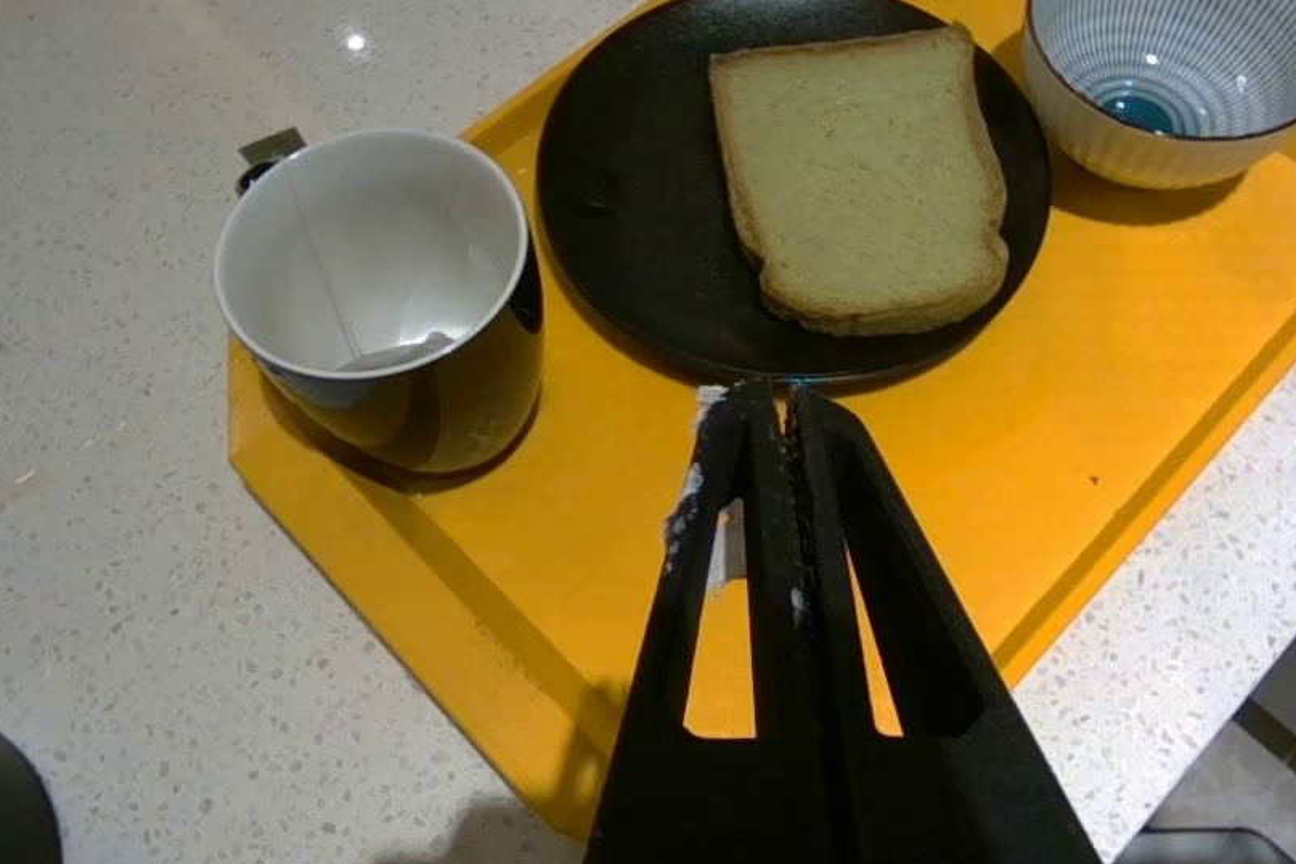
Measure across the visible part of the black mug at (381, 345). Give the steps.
True size ≈ 10.6 cm
Edge pixels: (367, 130), (389, 468)
Size in pixels = √((389 - 367)² + (468 - 130)²) = 339 px
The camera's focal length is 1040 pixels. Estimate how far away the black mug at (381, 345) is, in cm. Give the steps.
Depth = focal length · true size / size in pixels = 1040 · 10.6 / 339 = 32.5 cm
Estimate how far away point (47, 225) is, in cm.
42.9
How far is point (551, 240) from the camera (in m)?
0.40
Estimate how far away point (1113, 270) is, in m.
0.41
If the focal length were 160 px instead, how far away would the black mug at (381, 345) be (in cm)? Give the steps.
Depth = focal length · true size / size in pixels = 160 · 10.6 / 339 = 5.0 cm
